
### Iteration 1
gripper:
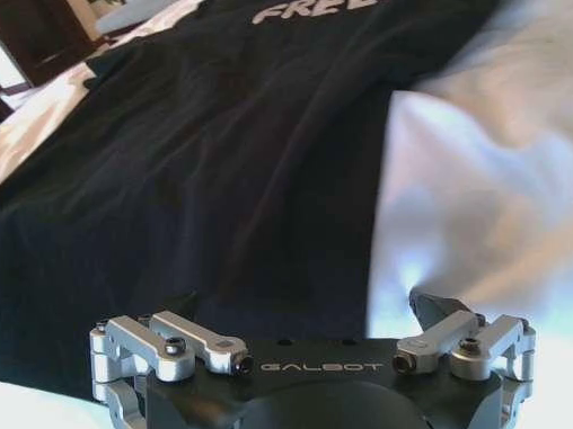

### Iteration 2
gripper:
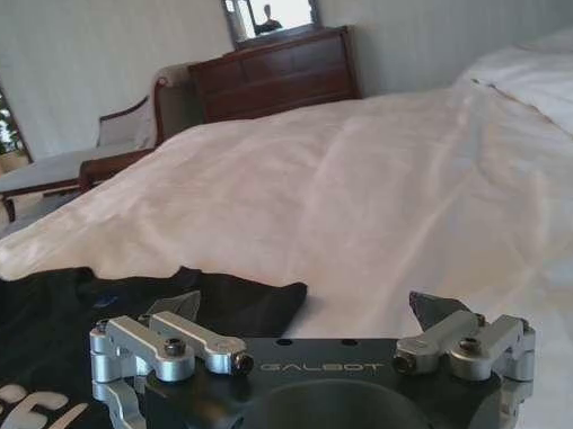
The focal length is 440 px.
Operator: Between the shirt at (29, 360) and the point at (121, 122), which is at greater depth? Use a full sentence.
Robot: Of the shirt at (29, 360) and the point at (121, 122), the one sitting further away is the point at (121, 122).
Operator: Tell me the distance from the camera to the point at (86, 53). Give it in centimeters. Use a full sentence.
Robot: The point at (86, 53) lies at roughly 370.8 centimeters from the camera.
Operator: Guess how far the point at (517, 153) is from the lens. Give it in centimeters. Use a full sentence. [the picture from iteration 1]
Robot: The depth of the point at (517, 153) is 18.7 centimeters.
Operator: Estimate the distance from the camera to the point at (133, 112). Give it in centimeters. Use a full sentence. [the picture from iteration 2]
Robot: In camera coordinates, the point at (133, 112) has a depth of 365.6 centimeters.
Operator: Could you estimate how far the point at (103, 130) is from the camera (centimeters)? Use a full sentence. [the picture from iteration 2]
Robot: The point at (103, 130) is at a depth of 383.5 centimeters.
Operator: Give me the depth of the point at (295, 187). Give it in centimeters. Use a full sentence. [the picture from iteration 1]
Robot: The estimated depth of the point at (295, 187) from the camera is 23.1 centimeters.
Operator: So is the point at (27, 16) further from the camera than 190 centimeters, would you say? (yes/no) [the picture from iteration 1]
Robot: yes
